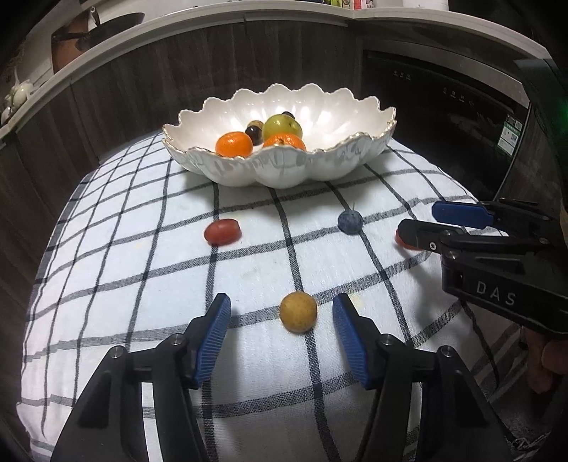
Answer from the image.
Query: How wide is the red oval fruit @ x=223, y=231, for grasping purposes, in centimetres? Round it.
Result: 2 centimetres
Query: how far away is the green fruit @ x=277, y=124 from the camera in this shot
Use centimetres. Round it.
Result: 22 centimetres
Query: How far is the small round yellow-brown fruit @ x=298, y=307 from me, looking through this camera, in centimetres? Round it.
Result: 11 centimetres
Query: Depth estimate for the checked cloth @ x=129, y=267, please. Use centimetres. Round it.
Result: 16 centimetres
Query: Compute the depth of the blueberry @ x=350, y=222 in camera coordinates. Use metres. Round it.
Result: 0.16 metres
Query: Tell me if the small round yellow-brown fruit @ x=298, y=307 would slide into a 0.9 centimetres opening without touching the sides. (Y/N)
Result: N
